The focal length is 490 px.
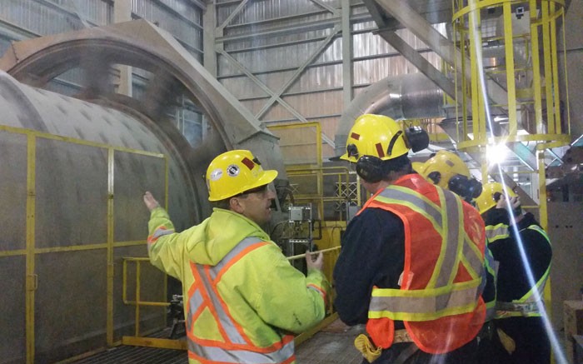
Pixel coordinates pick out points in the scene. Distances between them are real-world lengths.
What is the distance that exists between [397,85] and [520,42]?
397cm

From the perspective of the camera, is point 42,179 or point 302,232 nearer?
point 42,179

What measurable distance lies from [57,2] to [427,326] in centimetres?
1227

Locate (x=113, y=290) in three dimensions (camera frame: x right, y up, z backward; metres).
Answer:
(-1.57, -0.96, -4.33)

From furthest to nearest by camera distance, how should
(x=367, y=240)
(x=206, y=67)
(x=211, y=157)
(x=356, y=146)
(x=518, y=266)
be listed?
(x=206, y=67) > (x=211, y=157) > (x=518, y=266) > (x=356, y=146) > (x=367, y=240)

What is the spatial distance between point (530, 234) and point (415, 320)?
1.63m

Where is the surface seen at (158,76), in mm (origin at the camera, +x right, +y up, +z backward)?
(-1541, 1227, -5691)

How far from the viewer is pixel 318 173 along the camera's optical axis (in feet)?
24.5

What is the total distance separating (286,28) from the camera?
16188 mm

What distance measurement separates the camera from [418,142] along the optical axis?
194cm

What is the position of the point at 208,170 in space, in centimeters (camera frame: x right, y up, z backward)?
(-34, 5, -203)

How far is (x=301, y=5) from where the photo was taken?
16141mm

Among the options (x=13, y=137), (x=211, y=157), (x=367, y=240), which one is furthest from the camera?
(x=211, y=157)

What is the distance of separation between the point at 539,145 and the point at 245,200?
2339mm

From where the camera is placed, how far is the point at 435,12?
4.90 m

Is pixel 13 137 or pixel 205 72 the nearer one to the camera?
pixel 13 137

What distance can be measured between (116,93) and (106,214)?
2414mm

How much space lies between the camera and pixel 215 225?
1.84 m

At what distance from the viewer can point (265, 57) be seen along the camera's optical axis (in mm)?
16578

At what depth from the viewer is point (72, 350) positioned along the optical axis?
153 inches

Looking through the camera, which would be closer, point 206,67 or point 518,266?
point 518,266

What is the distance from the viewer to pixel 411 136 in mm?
1943

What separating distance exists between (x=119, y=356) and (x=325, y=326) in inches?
90.8
